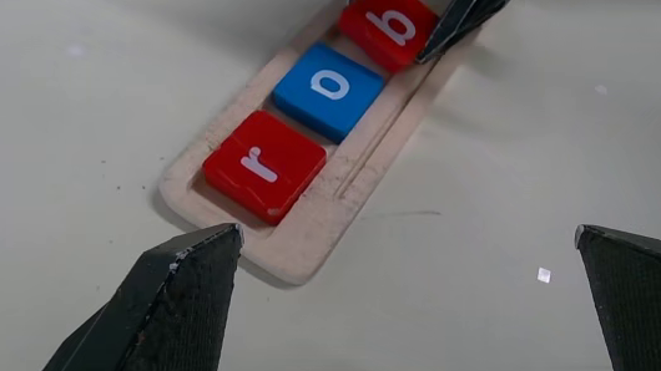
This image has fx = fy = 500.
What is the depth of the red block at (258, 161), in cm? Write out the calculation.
Actual span ≈ 3.1 cm
Endpoints: (226, 139), (303, 191)
Span in the image = √((303 - 226)² + (191 - 139)²) = 93 px
Distance from the camera = focal length · actual span / span in the image = 500 · 3.1 / 93 = 16.7 cm
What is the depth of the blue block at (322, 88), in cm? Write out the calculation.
Actual span ≈ 3.1 cm
Endpoints: (292, 70), (363, 113)
Span in the image = √((363 - 292)² + (113 - 70)²) = 83 px
Distance from the camera = focal length · actual span / span in the image = 500 · 3.1 / 83 = 18.7 cm
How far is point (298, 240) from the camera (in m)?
0.16
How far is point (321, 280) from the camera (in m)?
0.15
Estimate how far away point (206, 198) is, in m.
0.16
